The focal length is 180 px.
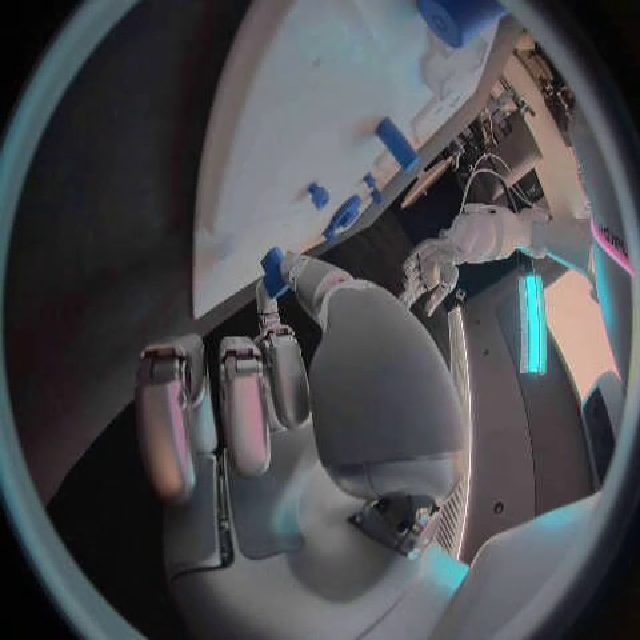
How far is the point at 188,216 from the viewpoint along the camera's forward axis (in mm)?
82

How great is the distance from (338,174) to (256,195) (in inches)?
3.41

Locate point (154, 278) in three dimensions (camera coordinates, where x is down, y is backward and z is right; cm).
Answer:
(-2.2, -8.9, -10.6)

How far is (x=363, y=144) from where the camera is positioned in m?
0.12

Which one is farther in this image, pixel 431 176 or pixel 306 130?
pixel 431 176

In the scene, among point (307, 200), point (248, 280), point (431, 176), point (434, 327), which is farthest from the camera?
point (434, 327)

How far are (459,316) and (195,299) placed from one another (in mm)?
3364

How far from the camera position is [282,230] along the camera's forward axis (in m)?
0.17

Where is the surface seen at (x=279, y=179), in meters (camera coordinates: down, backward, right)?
(-0.064, -0.089, -0.020)

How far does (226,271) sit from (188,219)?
7.0 cm

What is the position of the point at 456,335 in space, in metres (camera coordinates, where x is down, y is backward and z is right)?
(0.181, -2.212, 2.139)

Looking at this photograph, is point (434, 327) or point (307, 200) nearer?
point (307, 200)

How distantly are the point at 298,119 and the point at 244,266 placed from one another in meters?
0.13

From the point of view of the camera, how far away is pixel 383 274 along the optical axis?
158.6cm

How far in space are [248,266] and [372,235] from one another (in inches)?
69.33

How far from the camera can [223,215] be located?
0.257ft

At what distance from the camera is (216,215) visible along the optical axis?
0.07m

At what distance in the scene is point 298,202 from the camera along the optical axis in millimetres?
126

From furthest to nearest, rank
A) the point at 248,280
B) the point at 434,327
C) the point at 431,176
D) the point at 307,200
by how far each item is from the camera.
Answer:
the point at 434,327, the point at 431,176, the point at 248,280, the point at 307,200

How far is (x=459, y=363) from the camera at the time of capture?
1.86 metres

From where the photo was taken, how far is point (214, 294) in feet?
0.54

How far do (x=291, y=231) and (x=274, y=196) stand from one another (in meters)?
0.09

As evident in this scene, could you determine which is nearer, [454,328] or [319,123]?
[319,123]
